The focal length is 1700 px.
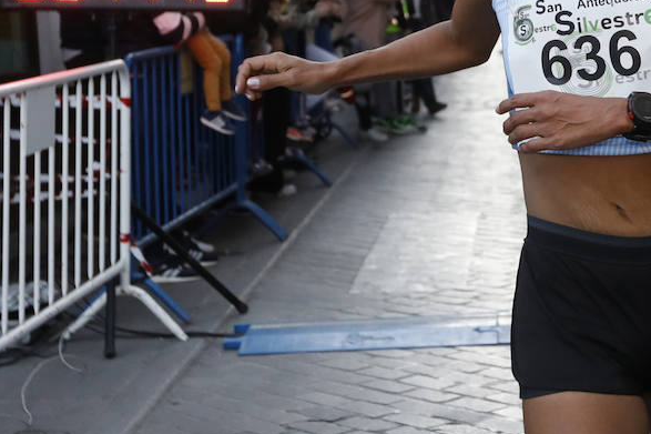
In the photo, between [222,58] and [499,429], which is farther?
[222,58]

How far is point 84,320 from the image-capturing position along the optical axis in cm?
779

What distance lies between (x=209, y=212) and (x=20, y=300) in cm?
460

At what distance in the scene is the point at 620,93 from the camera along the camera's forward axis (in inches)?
117

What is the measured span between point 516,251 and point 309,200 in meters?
3.12

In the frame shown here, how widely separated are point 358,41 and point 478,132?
1.53m

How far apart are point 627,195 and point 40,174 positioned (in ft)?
14.7

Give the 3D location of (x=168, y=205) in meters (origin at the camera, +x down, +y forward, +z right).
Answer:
(-0.06, 9.60, -0.89)

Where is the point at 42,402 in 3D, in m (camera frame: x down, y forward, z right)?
(0.74, 6.76, -1.13)

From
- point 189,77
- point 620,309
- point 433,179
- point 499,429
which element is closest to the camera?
point 620,309

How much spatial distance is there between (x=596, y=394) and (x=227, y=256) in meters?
7.50

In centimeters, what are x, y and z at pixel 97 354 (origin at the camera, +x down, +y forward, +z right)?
(62, 761, -103)

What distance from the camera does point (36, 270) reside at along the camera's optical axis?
6.87 m

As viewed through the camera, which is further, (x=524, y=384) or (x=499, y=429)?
(x=499, y=429)

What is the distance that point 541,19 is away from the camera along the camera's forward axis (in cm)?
303

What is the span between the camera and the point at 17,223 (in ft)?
25.0

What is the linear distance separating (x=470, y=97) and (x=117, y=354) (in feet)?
50.2

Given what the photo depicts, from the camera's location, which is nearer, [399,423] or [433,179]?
[399,423]

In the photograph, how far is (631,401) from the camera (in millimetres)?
2970

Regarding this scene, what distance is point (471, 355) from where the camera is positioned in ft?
24.0

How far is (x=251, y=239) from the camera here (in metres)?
11.0

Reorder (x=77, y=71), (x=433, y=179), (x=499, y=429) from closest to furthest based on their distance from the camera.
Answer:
(x=499, y=429) < (x=77, y=71) < (x=433, y=179)

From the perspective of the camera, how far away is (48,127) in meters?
7.07
